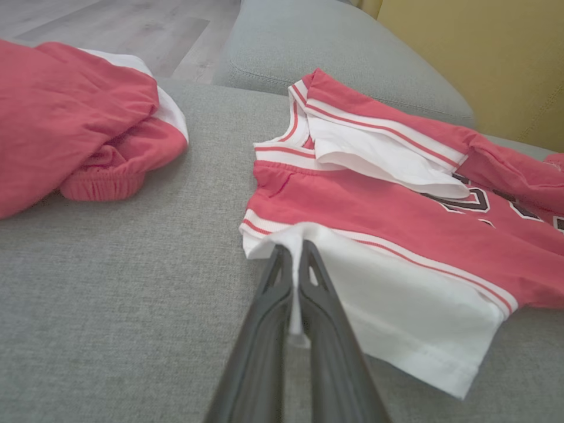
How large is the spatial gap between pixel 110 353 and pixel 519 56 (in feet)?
2.62

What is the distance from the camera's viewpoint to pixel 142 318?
13.5cm

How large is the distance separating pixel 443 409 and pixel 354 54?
25.58 inches

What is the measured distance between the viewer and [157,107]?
0.21 m

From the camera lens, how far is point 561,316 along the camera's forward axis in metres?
0.17

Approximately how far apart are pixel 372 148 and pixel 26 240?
0.24 metres

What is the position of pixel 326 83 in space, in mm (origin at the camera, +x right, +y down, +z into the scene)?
(46, -132, 299)

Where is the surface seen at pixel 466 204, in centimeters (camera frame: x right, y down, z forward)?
(14.7, -0.6, 22.1)

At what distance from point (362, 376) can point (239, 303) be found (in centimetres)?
9.7

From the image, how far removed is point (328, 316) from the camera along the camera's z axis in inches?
2.80

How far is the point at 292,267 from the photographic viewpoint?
88mm

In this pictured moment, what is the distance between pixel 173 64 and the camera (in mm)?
1323

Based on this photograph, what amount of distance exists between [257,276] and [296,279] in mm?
76

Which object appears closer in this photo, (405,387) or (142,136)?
(405,387)

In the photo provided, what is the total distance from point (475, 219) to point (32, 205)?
0.935 ft

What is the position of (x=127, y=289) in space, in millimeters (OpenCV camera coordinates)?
(-77, 39, 143)

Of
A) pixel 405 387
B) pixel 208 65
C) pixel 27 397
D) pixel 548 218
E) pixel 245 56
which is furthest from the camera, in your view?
pixel 208 65

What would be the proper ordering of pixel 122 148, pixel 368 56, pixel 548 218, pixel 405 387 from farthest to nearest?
pixel 368 56 → pixel 548 218 → pixel 122 148 → pixel 405 387

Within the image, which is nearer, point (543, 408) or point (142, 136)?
point (543, 408)

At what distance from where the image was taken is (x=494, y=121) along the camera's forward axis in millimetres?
603

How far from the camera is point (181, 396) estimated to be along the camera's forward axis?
0.382 feet

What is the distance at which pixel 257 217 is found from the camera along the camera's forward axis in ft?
0.58

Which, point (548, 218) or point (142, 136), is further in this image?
point (548, 218)
